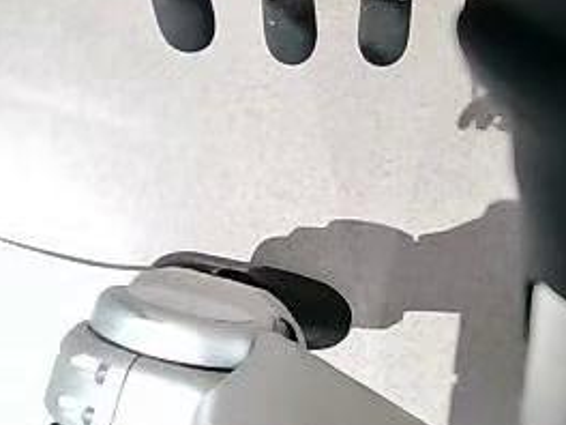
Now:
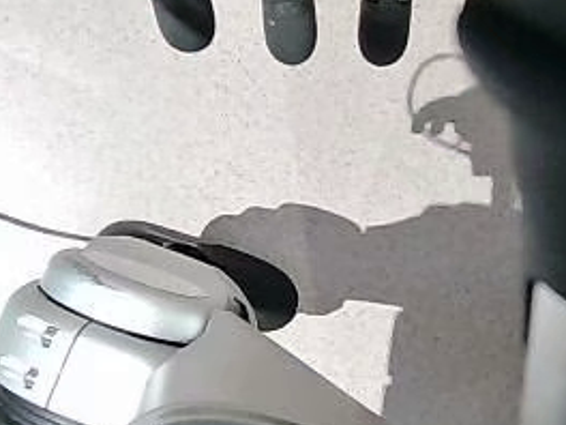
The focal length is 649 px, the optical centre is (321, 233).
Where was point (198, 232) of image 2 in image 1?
[247, 257]
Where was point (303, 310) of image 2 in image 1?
[358, 324]
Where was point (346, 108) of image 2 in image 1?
[378, 117]
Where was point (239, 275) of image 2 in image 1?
[287, 296]
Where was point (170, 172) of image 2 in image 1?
[211, 201]
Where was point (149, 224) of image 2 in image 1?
[197, 253]
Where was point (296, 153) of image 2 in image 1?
[333, 168]
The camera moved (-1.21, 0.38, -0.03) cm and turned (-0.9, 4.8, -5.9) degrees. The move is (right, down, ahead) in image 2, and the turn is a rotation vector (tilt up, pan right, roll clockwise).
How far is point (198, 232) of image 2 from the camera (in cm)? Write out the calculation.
In image 1: (247, 257)
Lens distortion: small
With the camera's turn undone = (247, 257) rotated by (0.9, -4.8, 5.9) degrees = (190, 236)
Shift in x = 190 - 198 = -8 px, too small to triangulate
Depth ~ 67.5 cm
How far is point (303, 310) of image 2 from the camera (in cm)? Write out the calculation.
In image 1: (358, 324)
Lens distortion: small
With the camera's turn undone = (358, 324) rotated by (0.9, -4.8, 5.9) degrees = (295, 314)
Shift in x = 295 - 303 = -8 px, too small to triangulate
Depth ~ 71.9 cm
